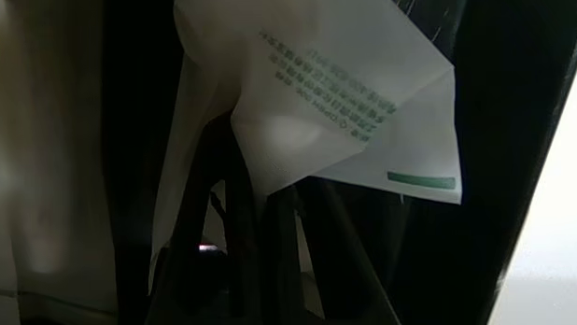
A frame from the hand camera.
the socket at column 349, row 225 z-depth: No socket in view.
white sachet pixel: column 323, row 89
